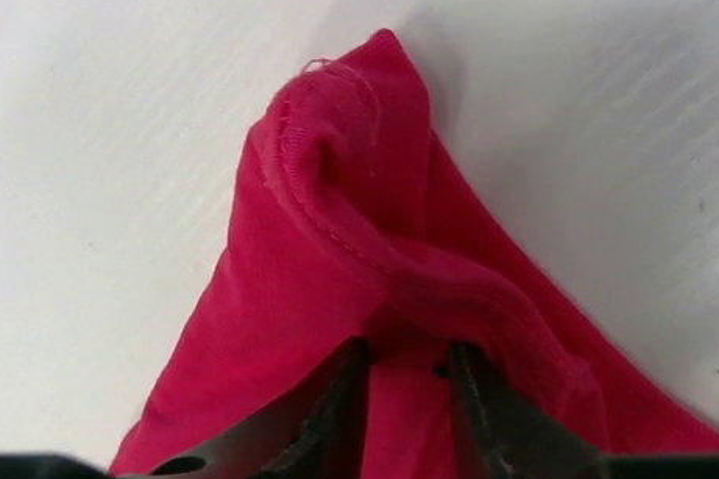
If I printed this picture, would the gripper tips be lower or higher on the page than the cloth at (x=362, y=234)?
lower
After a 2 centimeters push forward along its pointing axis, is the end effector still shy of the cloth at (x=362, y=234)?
no
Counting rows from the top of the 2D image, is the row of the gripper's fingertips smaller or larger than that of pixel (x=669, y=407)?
smaller
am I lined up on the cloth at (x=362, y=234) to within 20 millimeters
no
